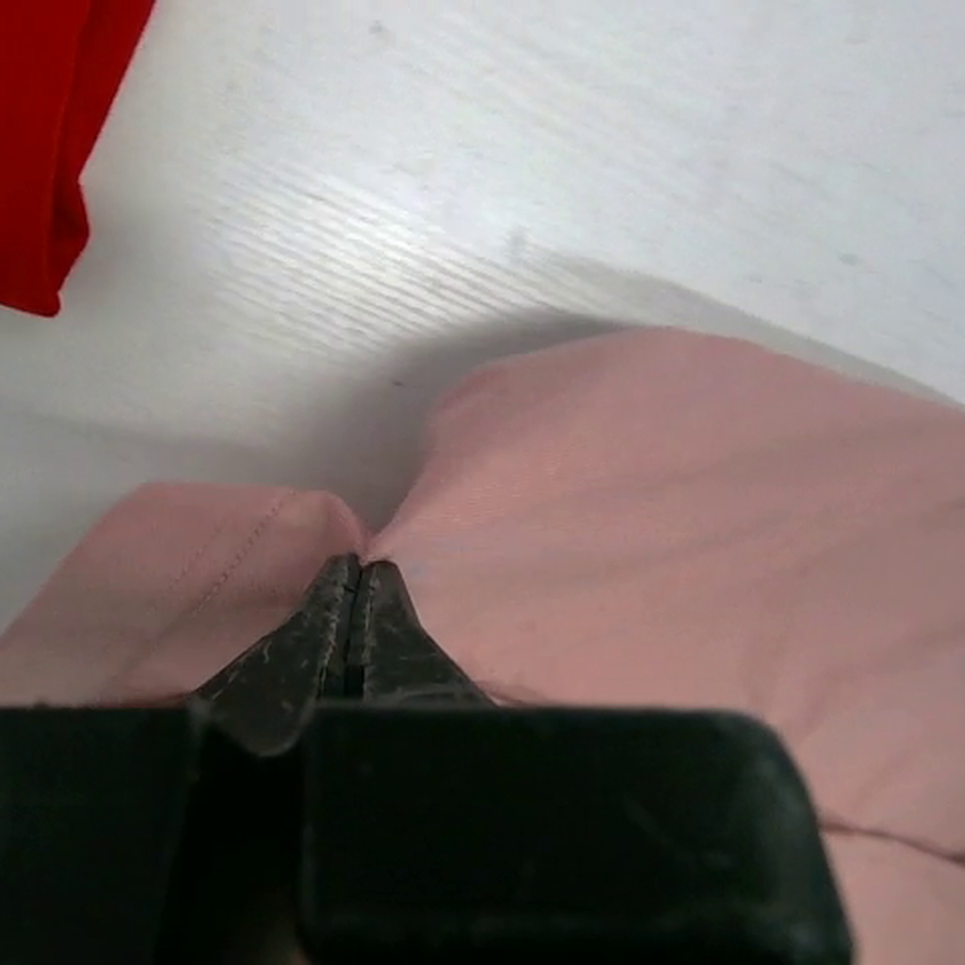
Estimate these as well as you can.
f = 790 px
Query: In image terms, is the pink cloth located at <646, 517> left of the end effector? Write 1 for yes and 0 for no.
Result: 0
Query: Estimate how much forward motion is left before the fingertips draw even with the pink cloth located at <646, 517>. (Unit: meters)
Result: approx. 0.070 meters
